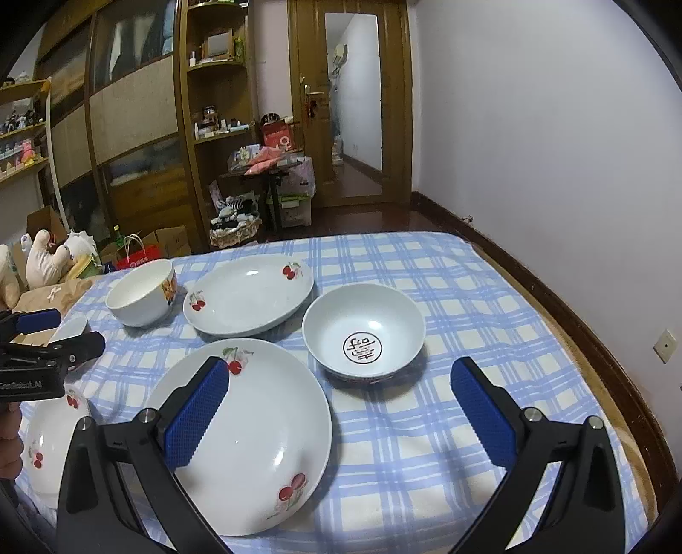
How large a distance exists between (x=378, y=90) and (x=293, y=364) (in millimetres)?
2092

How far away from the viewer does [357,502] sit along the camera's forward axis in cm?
14.1

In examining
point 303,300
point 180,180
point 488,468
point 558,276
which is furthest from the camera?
point 180,180

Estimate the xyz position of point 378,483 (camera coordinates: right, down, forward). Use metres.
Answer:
(0.029, 0.151, 0.154)

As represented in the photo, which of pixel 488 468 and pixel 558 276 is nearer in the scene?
pixel 488 468

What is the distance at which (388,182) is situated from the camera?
2.016 meters

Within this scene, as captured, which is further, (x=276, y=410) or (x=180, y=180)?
(x=180, y=180)

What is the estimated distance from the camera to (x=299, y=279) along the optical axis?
1.256 feet

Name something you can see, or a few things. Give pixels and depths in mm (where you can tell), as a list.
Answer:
- large white bowl (143, 293)
- door (353, 106): 1668 mm

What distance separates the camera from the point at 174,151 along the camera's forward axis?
1.136m

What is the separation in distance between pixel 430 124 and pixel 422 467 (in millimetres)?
2048

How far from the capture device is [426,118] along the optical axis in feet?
5.387

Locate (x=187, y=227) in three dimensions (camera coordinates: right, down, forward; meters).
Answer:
(-0.895, -0.324, 1.335)

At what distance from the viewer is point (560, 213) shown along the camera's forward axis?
0.753 meters

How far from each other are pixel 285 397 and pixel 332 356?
65 mm

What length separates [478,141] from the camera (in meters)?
1.163

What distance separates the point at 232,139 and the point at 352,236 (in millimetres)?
1278

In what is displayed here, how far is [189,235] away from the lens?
1.353m
